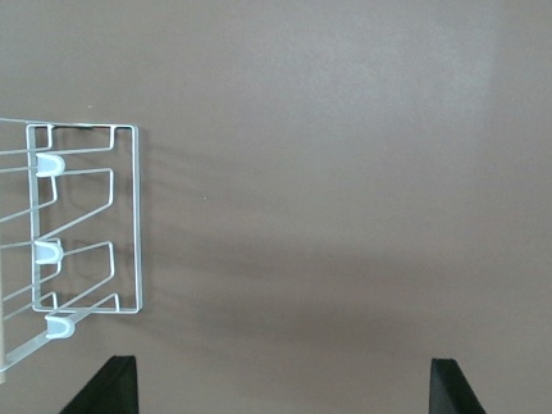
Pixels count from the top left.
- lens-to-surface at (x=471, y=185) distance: 55.9 centimeters
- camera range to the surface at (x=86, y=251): 63.2 centimeters
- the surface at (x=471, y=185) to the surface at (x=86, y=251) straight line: 47.1 centimeters
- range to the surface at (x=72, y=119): 60.9 centimeters
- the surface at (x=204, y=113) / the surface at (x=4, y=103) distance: 24.5 centimeters
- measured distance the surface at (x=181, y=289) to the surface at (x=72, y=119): 24.2 centimeters
